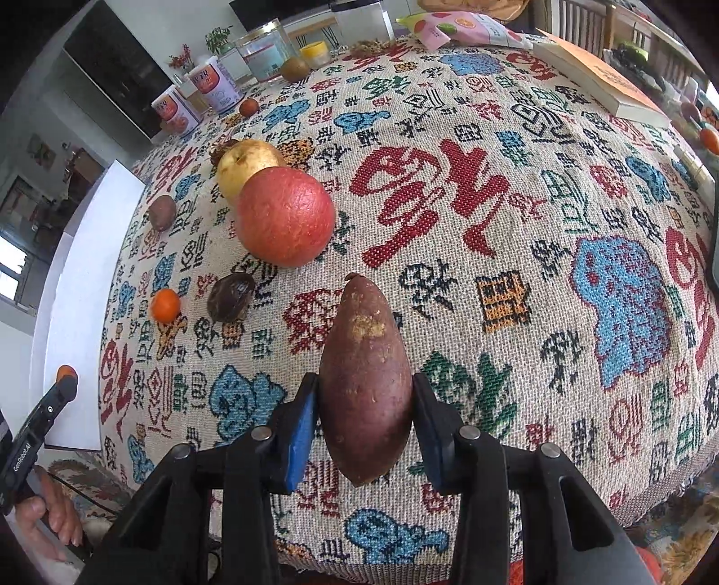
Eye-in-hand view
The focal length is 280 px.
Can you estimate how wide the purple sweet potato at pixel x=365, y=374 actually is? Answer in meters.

roughly 0.035 m

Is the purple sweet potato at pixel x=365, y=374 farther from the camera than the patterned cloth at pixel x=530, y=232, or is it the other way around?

The farther one is the patterned cloth.

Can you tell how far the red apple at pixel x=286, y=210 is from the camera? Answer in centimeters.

It's roughly 14.1 cm from the lens.

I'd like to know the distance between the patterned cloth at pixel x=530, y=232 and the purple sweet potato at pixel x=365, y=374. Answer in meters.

Somewhere around 0.141 m.

